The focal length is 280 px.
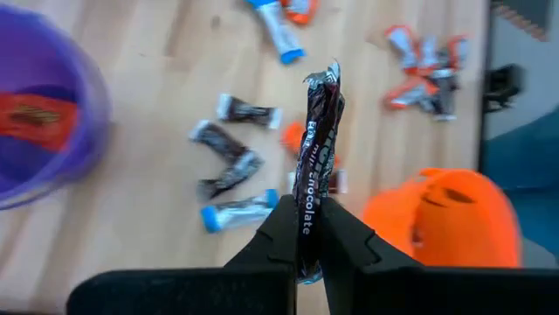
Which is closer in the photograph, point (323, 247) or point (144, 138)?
point (323, 247)

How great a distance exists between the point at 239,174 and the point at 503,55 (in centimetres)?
54.6

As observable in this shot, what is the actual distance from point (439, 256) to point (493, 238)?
7.2 cm

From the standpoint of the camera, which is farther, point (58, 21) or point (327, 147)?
point (58, 21)

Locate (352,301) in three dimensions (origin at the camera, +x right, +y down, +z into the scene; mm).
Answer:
(15, 30, 61)

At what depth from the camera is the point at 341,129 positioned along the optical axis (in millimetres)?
399

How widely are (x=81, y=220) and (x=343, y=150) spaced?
32.4 centimetres

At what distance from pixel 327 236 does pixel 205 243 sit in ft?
0.922

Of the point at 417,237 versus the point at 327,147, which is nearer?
the point at 327,147

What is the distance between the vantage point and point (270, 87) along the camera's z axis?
376 millimetres

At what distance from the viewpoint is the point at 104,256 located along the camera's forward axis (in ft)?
0.980

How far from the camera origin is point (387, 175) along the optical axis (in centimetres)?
41.1

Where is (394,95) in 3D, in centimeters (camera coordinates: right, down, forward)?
(16.5, -9.5, 41.5)

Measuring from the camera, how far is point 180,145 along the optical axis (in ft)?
1.098

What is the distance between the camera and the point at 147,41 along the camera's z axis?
339 millimetres

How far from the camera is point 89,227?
298mm

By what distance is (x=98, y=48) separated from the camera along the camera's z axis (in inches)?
12.70

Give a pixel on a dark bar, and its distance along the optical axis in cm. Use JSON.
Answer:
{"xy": [318, 150], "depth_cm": 9.3}
